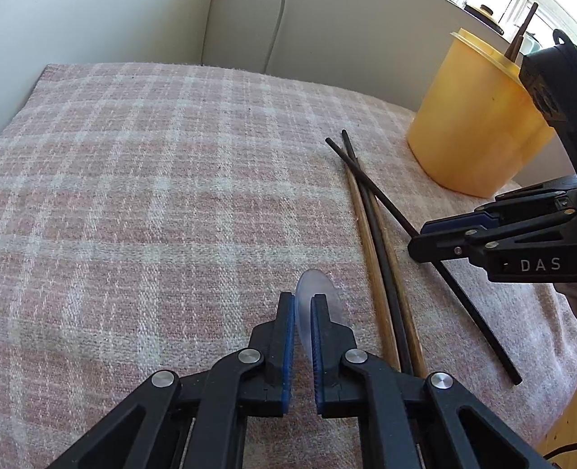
**Let me know the depth of the point at (508, 114).
A: 11 centimeters
B: 8 centimeters
C: 15 centimeters**
C: 15 centimeters

**From this vantage point, how far off is the point at (223, 2)?
A: 36 centimeters
B: 72 centimeters**
A: 36 centimeters

**If you stretched a string from the point at (76, 281) straight to the point at (108, 71), how long would it be?
A: 12 centimeters
B: 7 centimeters
C: 43 centimeters
D: 23 centimeters**
D: 23 centimeters

**Need depth of the point at (108, 71) from the camera.
A: 41 centimeters
B: 21 centimeters**
B: 21 centimeters

**What depth does the camera see the point at (76, 281) at?
A: 11 centimeters
B: 6 centimeters**
A: 11 centimeters

**Guess how far the point at (84, 149) is from the lens.
A: 9 centimeters
B: 15 centimeters
C: 26 centimeters**
B: 15 centimeters

**Does the point at (165, 25) lie beyond 21 centimeters of the camera?
A: No
B: Yes**
B: Yes

